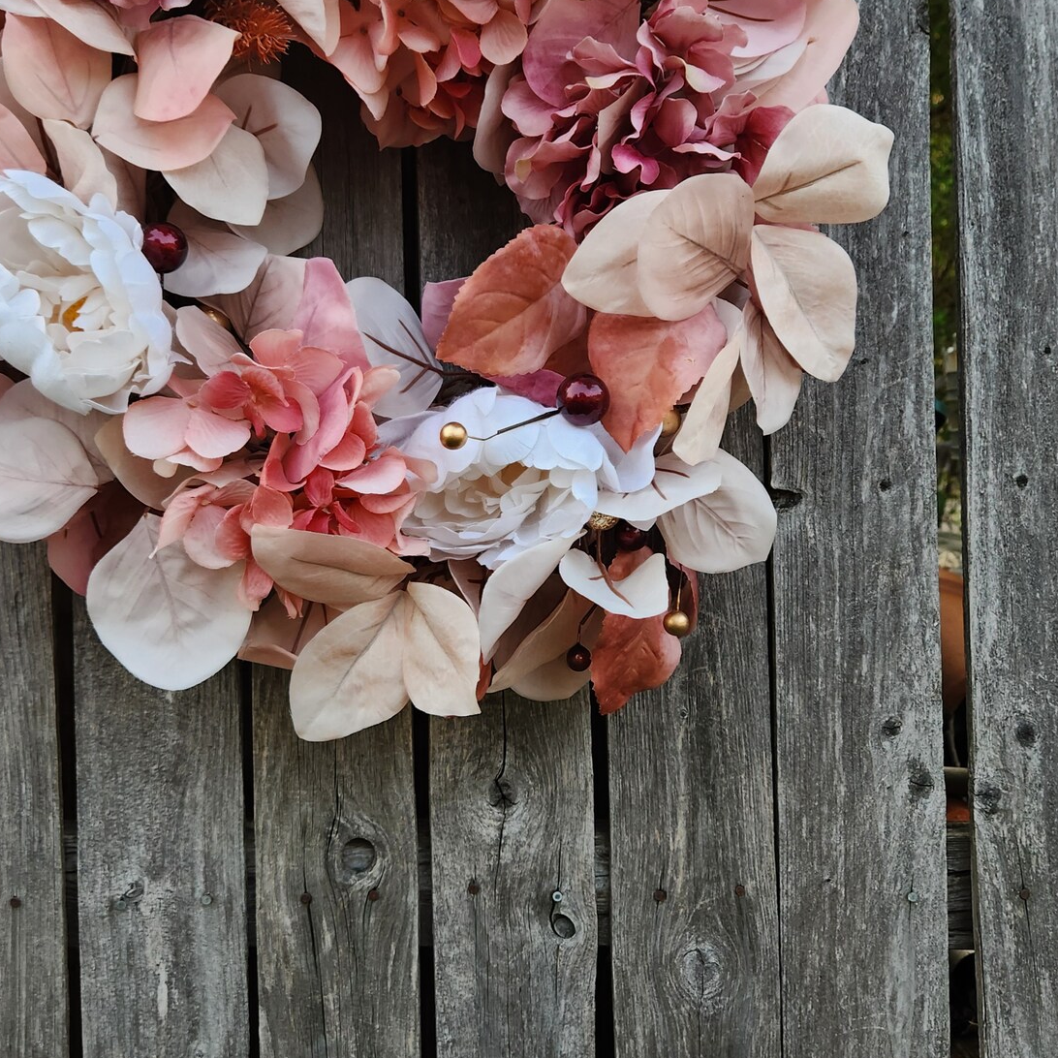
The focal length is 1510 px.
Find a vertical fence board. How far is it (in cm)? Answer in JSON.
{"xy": [138, 727], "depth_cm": 82.3}
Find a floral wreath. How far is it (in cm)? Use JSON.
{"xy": [208, 198], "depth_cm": 74.2}
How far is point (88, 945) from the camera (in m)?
0.82
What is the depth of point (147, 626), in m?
0.75
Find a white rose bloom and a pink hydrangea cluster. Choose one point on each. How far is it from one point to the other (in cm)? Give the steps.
White rose bloom: at (514, 477), depth ≈ 75.7 cm
Pink hydrangea cluster: at (656, 82), depth ≈ 73.8 cm
Offset across the image ≈ 20.5 cm
Depth offset = 75.7 - 73.8 = 1.9 cm
Distance = √(offset across the image² + depth offset²) = √(20.5² + 1.9²) = 20.6 cm
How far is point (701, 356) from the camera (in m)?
0.74
